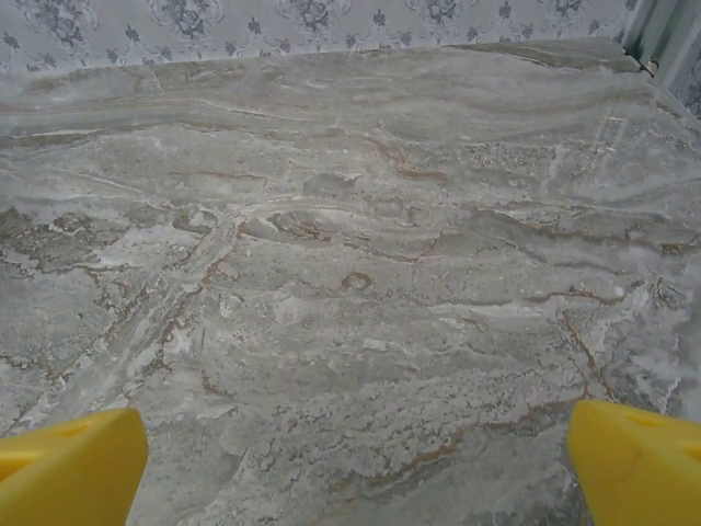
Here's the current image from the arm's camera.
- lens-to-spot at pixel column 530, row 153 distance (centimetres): 25.9
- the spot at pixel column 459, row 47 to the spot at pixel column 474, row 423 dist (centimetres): 32.0
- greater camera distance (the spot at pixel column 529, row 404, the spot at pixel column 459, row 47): spot at pixel column 459, row 47
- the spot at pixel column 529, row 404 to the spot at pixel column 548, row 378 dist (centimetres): 1.4
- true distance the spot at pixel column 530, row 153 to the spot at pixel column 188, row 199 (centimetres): 20.7
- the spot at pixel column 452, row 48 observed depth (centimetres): 36.1
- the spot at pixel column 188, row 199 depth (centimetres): 25.1
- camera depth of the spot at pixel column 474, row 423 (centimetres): 15.9
